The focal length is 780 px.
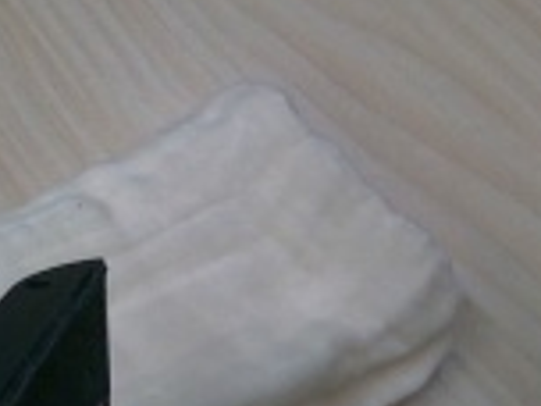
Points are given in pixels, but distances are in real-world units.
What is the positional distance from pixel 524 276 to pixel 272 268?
5.6 centimetres

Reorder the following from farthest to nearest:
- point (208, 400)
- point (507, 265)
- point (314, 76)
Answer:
point (314, 76) → point (507, 265) → point (208, 400)

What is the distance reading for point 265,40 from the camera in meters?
0.203

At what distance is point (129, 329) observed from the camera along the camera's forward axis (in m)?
0.158

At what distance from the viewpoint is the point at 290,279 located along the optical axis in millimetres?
167

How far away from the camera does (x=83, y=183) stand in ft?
0.579

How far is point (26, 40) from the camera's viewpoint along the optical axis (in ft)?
0.649

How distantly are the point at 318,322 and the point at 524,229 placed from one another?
2.13 inches

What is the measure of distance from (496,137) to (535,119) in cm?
1.2

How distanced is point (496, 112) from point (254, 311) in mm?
82

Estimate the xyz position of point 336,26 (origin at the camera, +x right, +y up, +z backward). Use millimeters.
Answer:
(17, 46, -207)

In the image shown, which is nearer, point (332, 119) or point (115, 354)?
point (115, 354)

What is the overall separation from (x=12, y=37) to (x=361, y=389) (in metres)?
0.123

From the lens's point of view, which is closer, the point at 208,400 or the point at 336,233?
the point at 208,400

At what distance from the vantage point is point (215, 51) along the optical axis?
0.200 meters

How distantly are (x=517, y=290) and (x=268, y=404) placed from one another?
0.200ft

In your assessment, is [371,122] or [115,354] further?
[371,122]

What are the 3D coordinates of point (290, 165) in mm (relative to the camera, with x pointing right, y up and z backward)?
(5, 9, -183)

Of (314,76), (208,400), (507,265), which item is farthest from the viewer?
(314,76)

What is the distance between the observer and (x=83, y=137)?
7.21 inches

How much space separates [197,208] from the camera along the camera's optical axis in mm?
175

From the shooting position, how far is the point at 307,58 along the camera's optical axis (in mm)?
200

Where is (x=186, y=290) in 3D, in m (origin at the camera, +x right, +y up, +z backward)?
(-0.018, -0.019, -0.164)
